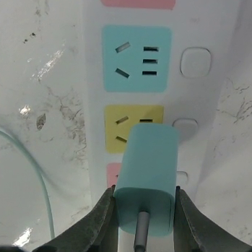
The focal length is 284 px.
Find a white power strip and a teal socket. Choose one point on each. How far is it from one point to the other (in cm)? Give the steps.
White power strip: at (209, 92), depth ≈ 16.0 cm
Teal socket: at (136, 58), depth ≈ 14.4 cm
Gap across the image ≈ 4.3 cm
Depth gap = 16.0 - 14.4 = 1.6 cm
Total distance = sqrt(gap across the image^2 + depth gap^2) = sqrt(4.3^2 + 1.6^2) = 4.6 cm
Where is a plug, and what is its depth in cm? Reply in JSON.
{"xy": [148, 175], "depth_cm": 13.3}
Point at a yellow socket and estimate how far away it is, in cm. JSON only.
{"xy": [126, 117], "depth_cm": 16.4}
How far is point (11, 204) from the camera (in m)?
0.237
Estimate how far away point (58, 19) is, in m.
0.154
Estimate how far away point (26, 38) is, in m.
0.159
